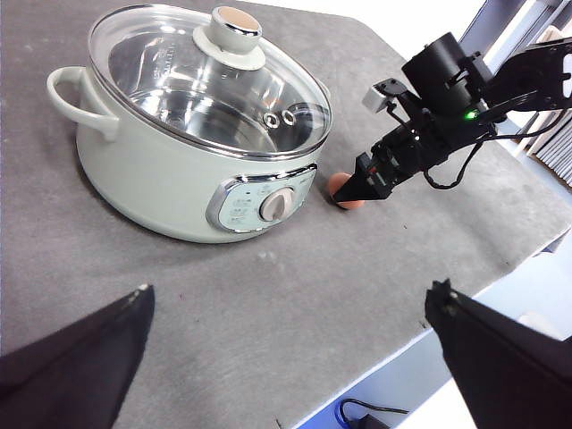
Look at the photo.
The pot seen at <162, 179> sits 34.5 cm from the camera.
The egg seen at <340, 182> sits 55.0 cm from the camera.
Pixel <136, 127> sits 32.3 cm from the camera.
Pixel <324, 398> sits 37.0 cm from the camera.
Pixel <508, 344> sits 9.2 cm from the camera.
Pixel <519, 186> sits 84.6 cm from the camera.
